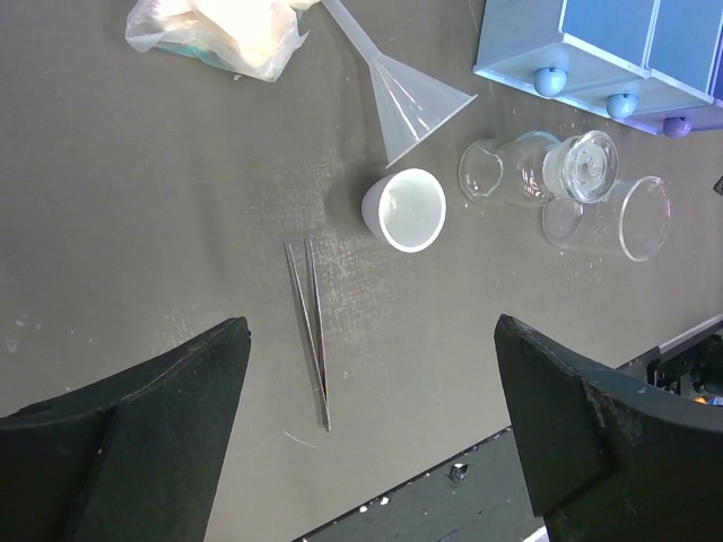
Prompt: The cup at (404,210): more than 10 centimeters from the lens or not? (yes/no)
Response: yes

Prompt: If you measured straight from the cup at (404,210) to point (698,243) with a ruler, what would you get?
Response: about 38.5 centimeters

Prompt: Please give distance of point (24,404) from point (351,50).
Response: about 25.0 centimeters

